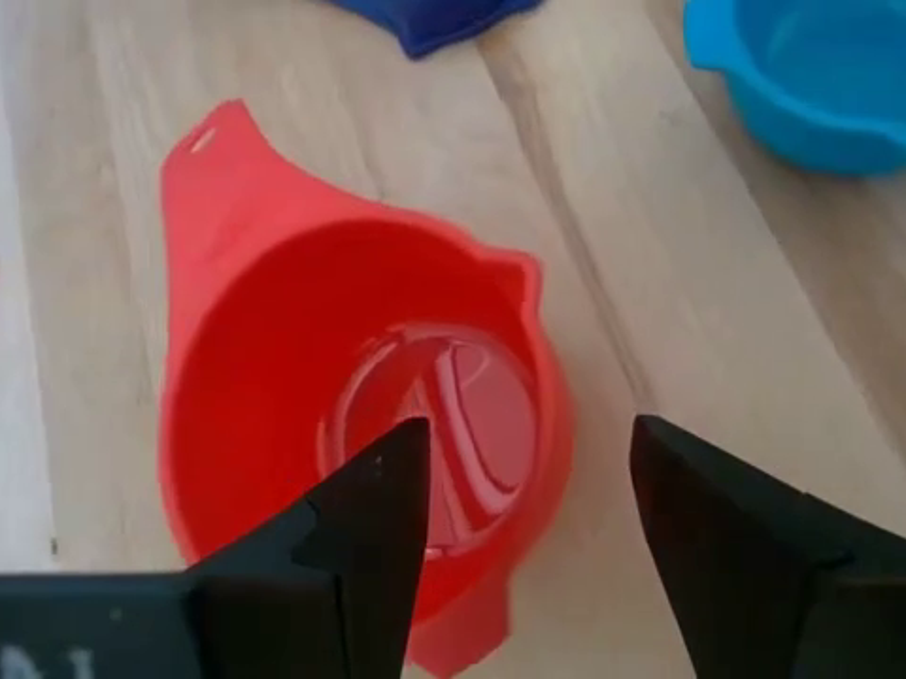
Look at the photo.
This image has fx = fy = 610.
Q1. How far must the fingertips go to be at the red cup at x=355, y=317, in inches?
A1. around 3in

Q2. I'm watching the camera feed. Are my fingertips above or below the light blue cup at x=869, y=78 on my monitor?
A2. below

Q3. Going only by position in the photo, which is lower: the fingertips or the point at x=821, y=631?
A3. the point at x=821, y=631

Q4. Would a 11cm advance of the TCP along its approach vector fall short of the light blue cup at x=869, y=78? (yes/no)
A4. no

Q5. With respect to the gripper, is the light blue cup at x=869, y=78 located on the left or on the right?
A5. right

